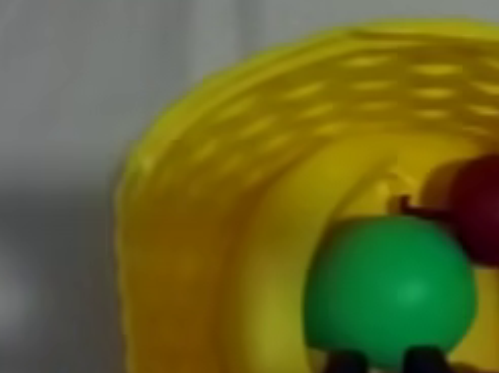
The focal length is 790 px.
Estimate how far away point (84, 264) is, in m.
0.388
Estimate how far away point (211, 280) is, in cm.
32.5
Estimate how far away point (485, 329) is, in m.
0.363
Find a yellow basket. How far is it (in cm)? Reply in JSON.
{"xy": [467, 86], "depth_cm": 31.0}
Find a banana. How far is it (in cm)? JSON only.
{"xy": [305, 199], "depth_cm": 33.5}
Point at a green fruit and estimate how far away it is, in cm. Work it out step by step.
Pixel: (390, 296)
Edges: (305, 292), (475, 292)
Size in pixels = 475 − 305 = 170 px
True size ≈ 7.0 cm
Depth = focal length × true size / size in pixels = 790 × 7.0 / 170 = 32.5 cm
